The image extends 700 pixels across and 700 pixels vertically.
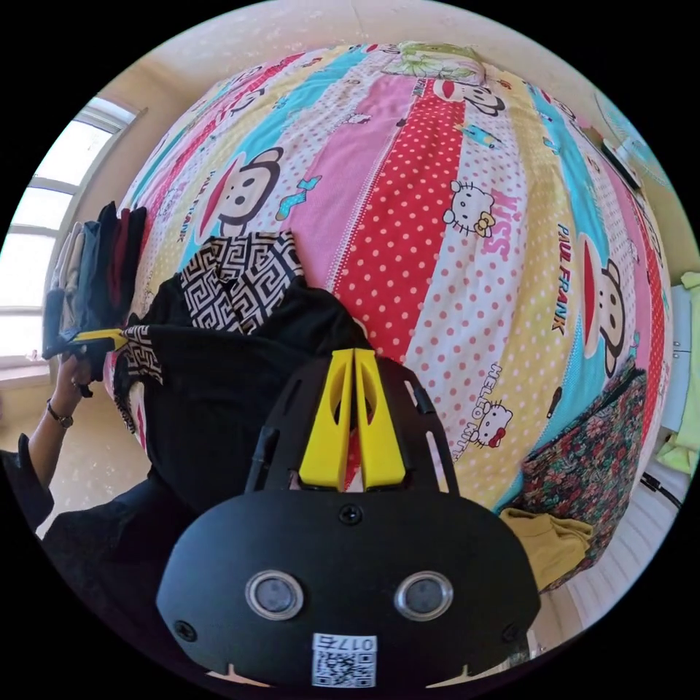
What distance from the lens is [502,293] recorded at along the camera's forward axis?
6.47 inches

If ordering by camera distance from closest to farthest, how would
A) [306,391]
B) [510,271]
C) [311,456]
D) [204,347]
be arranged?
[311,456], [306,391], [510,271], [204,347]

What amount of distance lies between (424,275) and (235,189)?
312 millimetres

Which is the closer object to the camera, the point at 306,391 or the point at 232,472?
the point at 306,391

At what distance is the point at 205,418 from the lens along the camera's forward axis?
0.237 meters

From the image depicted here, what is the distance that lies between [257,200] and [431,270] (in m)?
0.254

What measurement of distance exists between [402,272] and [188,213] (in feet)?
1.272

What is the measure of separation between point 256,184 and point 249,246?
11.4cm

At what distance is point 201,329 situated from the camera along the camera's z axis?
22.1 cm

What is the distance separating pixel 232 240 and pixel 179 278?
112mm

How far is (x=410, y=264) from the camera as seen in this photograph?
0.184 meters

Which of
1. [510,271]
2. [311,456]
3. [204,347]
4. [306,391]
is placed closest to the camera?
[311,456]

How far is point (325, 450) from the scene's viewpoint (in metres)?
0.066

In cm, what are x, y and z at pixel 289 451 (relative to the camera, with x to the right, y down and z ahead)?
(-2.0, 3.3, 6.5)

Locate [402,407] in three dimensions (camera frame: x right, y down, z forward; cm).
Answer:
(2.3, 2.1, 8.2)

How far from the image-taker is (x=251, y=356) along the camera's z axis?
0.217 meters

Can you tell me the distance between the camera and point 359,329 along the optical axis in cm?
19.9

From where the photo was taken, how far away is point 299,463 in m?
0.062

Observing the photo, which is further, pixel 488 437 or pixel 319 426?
pixel 488 437

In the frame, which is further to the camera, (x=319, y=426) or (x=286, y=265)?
(x=286, y=265)

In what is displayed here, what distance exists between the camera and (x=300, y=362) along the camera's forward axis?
205 mm

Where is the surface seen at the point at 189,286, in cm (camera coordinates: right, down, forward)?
(-23.2, -10.3, 23.7)

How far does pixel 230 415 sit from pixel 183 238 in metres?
0.313
